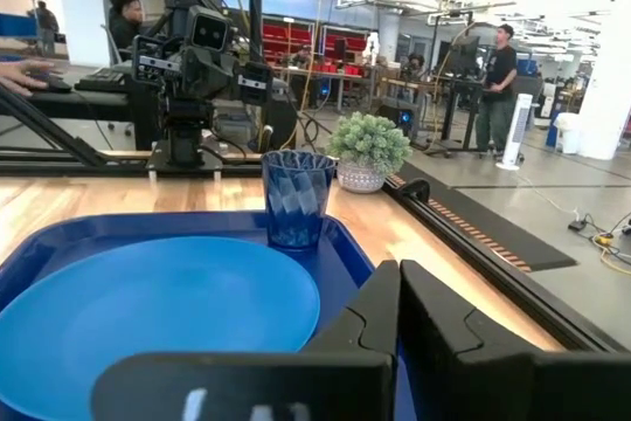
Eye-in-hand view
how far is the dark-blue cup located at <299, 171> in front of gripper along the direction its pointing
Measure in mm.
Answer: around 311mm
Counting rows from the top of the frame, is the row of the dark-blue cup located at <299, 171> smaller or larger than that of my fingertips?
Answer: smaller
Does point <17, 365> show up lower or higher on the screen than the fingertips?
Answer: lower
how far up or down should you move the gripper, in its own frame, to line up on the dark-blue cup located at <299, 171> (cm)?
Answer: down: 4.6cm
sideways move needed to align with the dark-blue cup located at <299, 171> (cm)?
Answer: left: 7.7cm
